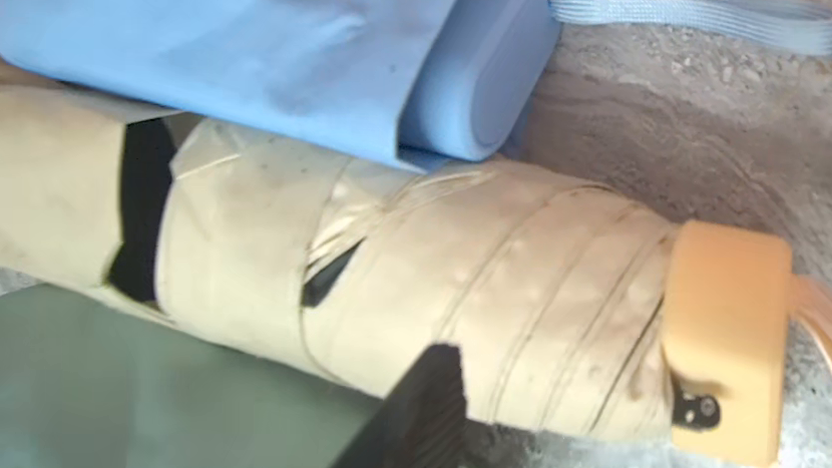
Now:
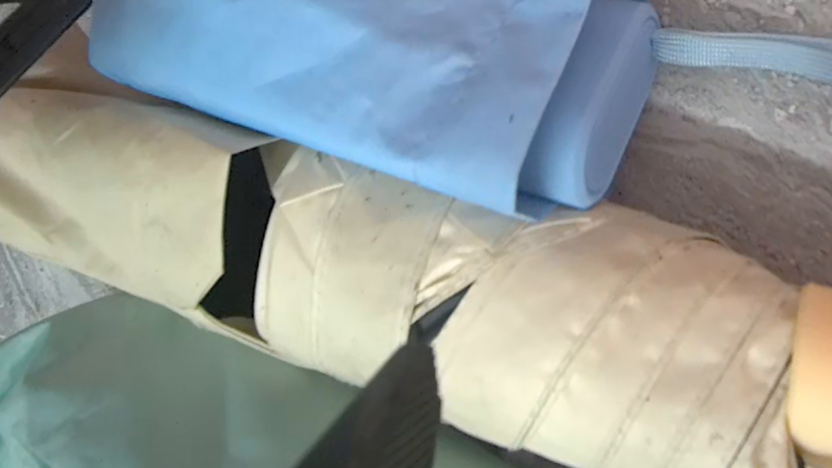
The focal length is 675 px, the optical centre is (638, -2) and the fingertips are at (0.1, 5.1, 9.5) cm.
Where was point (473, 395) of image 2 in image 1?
[363, 349]
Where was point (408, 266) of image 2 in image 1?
[301, 227]
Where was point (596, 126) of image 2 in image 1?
[482, 79]
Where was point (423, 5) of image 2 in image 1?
out of view
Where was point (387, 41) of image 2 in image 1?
[278, 4]
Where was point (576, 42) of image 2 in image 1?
out of view
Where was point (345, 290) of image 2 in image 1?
[240, 255]
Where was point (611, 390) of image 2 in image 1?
[495, 332]
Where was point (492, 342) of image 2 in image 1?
[382, 294]
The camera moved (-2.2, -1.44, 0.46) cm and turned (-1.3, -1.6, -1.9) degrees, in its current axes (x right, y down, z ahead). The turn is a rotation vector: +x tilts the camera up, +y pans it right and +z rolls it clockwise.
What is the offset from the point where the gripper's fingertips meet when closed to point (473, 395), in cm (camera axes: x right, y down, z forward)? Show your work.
Same point in image 1: (363, 349)
Lens distortion: small
Without the rotation = (363, 349) rotated by (1.3, 1.6, 1.9) degrees = (377, 317)
Disparity in x = 377 - 473 = -96 px
Pixels from centre = 377 - 638 = -261 px
Depth = (focal length * move right - pixels from centre * move ahead) / disparity = (675 * (-2.2) - (-261) * 0.46) / (-96) = (-1485 - (-120.06)) / (-96) = -1364.94 / (-96) = 14.2 cm
Right of the camera: about -3.5 cm
Down from the camera: about 7.8 cm
From the fingertips = (right, down, depth) - fingertips = (-3.5, 7.8, 14.2) - (0.1, 5.1, 9.5) = (-3.6, 2.7, 4.7) cm
Would the fingertips close on that exact spot? no
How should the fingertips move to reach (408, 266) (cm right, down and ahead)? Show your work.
Same point in image 1: (301, 227)
Lens distortion: small
Without the rotation = (301, 227) rotated by (1.3, 1.6, 1.9) degrees = (320, 196)
Disparity in x = 320 - 408 = -88 px
Pixels from centre = 320 - 638 = -318 px
Depth = (focal length * move right - pixels from centre * move ahead) / disparity = (675 * (-2.2) - (-318) * 0.46) / (-88) = (-1485 - (-146.28)) / (-88) = -1338.72 / (-88) = 15.2 cm
Right of the camera: about -5.2 cm
Down from the camera: about 5.6 cm
From the fingertips = (right, down, depth) - fingertips = (-5.2, 5.6, 15.2) - (0.1, 5.1, 9.5) = (-5.3, 0.5, 5.7) cm
Would the fingertips close on that exact spot? no
